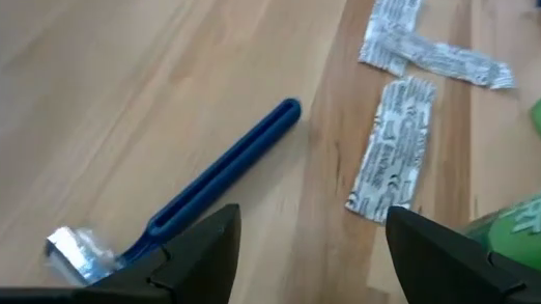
Relative to the jaws, the side-to-side position of the blue razor seen at [223, 170] is 36 mm left.
To be level with the blue razor seen at [223, 170], the gripper must still advance 34 mm.
